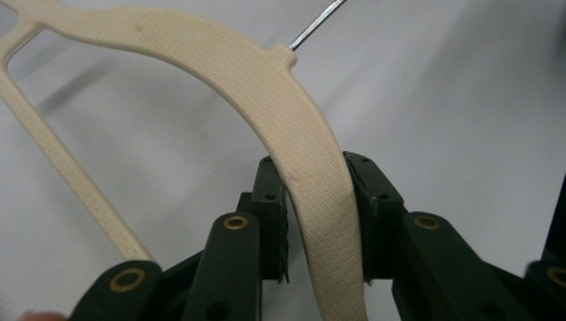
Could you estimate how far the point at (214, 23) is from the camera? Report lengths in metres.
0.078 m, roughly.
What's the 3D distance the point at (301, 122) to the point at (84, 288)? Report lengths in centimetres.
About 8.9 cm, straight-line.
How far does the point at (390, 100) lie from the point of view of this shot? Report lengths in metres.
Approximately 0.139 m.
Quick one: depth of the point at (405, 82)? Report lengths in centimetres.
It's roughly 14.5 cm from the lens.
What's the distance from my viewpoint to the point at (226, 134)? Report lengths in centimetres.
The camera is 12.1 cm from the point at (226, 134).
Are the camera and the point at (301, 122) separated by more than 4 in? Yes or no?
No
